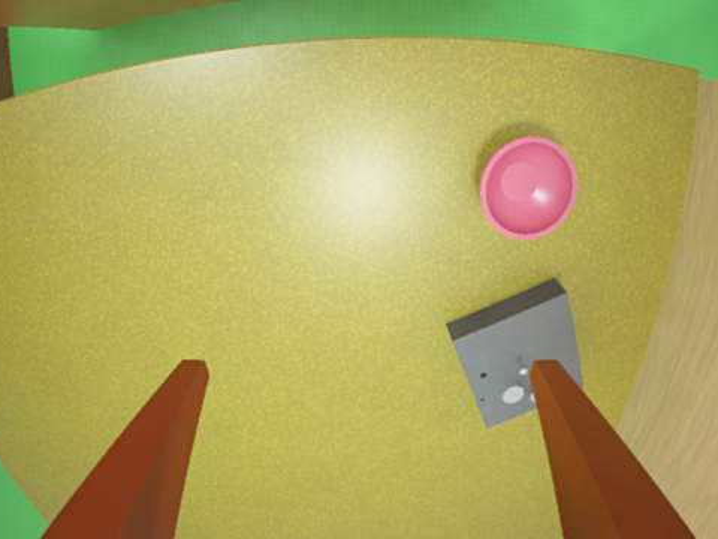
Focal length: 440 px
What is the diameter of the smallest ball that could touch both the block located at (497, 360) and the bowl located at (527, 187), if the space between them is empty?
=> 6.9 centimeters.
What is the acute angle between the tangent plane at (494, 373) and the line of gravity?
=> 89°.
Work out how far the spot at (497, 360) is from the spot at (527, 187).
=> 17.9 centimeters.
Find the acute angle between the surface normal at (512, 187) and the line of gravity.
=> 0°.
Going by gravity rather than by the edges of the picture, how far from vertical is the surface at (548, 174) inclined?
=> 56°.
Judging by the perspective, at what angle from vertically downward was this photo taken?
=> 26°.
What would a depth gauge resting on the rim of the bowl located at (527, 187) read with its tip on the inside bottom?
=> 2.8 centimeters.
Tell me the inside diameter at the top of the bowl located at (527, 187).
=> 8.5 centimeters.
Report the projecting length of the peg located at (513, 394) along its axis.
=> 1.3 centimeters.
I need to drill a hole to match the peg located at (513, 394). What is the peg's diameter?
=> 2.4 centimeters.
